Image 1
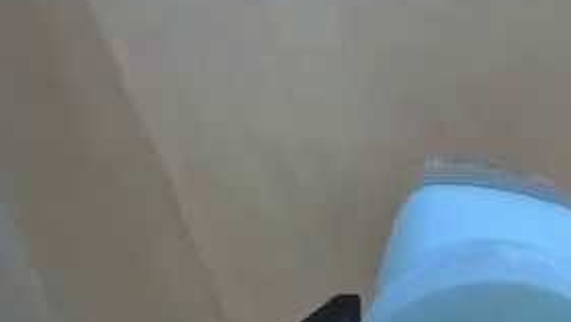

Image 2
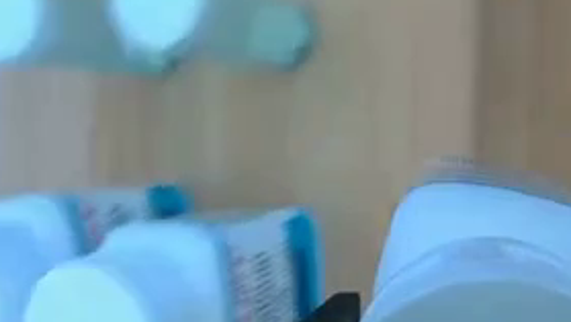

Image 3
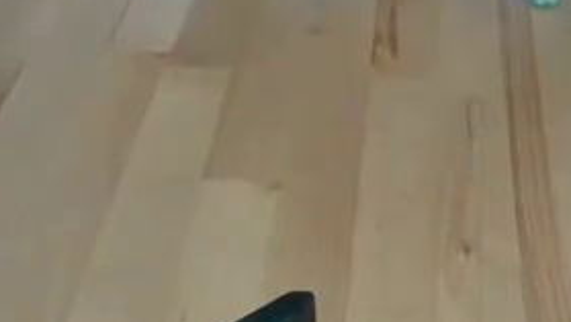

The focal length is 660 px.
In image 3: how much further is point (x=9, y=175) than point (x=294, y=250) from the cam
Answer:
6.1 cm
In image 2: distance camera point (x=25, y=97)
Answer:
27.9 cm
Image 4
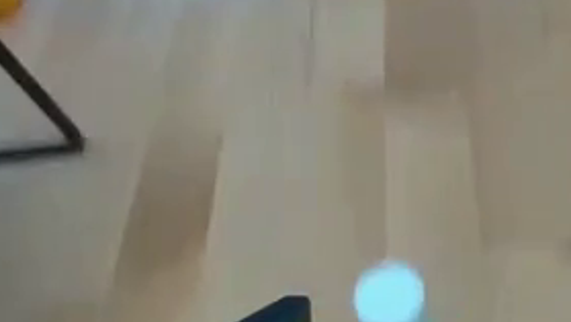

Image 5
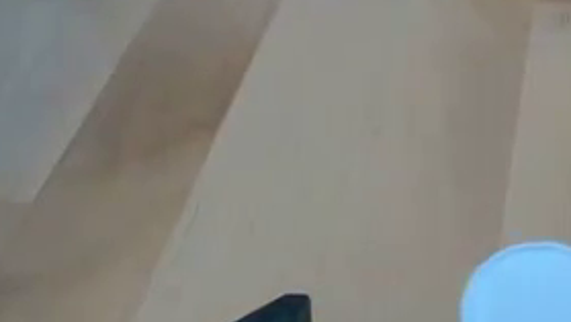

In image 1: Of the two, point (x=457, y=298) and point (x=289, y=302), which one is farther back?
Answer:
Point (x=289, y=302)
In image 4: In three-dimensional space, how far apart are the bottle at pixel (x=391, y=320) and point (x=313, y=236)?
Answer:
10.9 cm
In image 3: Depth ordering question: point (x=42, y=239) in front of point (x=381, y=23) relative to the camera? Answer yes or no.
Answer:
Yes
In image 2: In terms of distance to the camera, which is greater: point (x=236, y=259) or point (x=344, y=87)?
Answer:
Point (x=344, y=87)
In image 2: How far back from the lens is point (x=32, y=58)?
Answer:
19.8 cm
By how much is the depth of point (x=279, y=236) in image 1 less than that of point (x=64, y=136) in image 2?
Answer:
8.5 cm
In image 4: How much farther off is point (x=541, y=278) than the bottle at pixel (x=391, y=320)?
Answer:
5.3 cm
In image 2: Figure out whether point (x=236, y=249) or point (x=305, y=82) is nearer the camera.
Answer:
Point (x=236, y=249)
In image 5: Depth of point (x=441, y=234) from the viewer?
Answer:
17.8 cm
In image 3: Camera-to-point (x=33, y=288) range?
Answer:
37.8 cm
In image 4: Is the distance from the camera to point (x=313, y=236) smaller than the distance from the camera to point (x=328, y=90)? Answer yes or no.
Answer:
Yes
